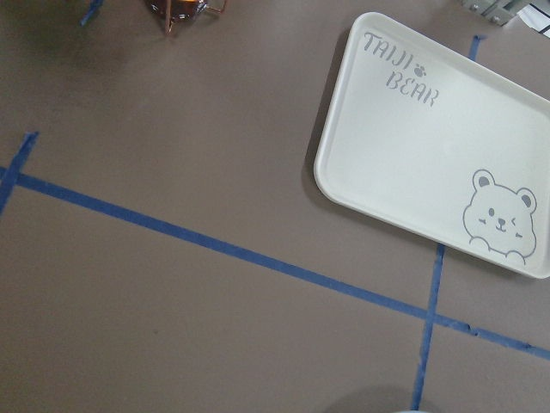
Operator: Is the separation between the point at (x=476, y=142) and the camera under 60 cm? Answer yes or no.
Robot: Yes.
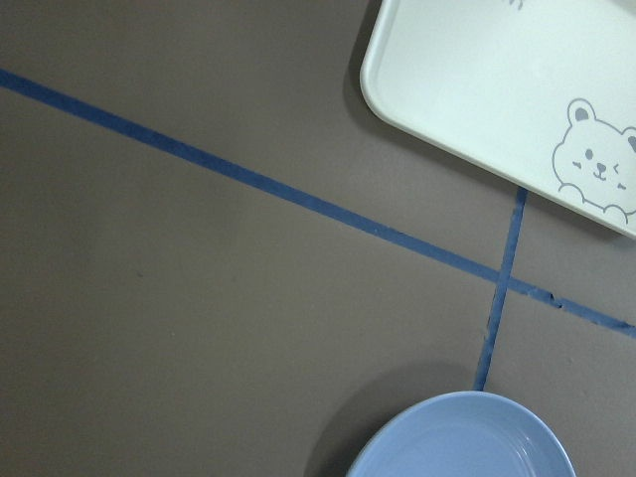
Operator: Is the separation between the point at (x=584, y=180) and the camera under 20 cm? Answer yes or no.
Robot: No.
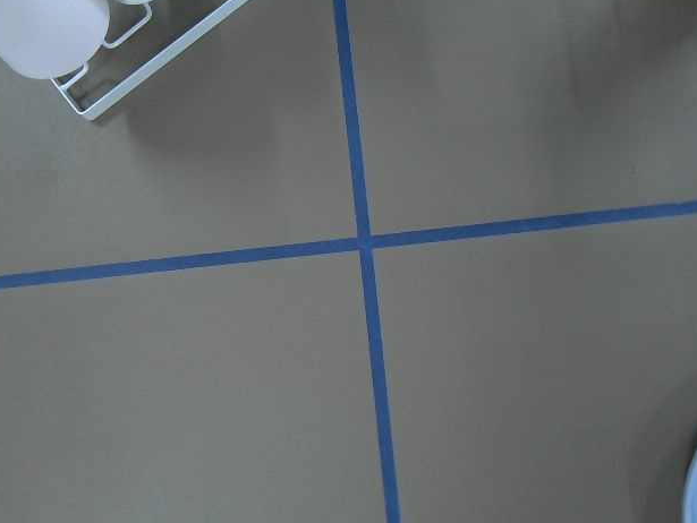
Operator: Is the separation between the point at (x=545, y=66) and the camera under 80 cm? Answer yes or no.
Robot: Yes.
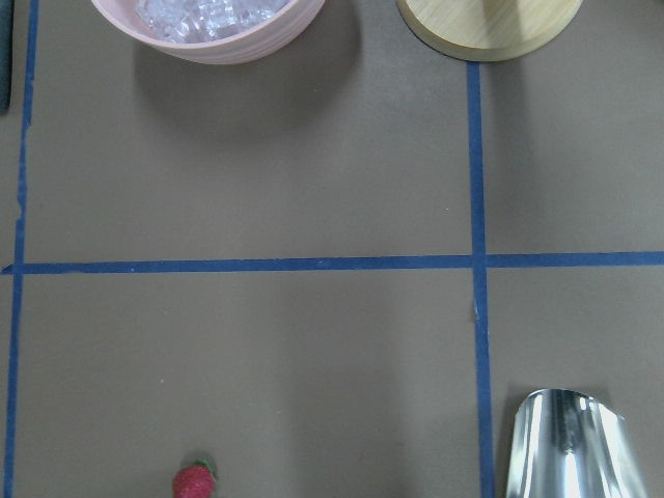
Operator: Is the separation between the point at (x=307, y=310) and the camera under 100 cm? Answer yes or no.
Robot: Yes.
